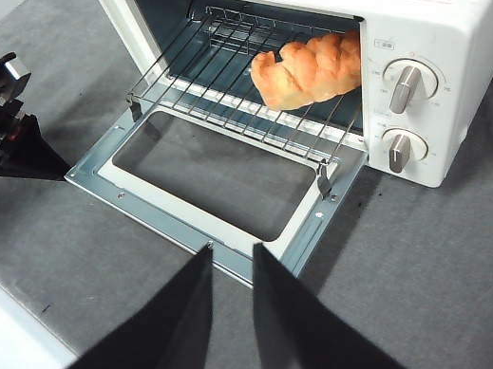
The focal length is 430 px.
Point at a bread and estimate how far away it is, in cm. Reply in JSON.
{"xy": [309, 71], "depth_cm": 38.3}
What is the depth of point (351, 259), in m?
0.39
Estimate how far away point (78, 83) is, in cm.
65.5
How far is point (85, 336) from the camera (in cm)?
41.1
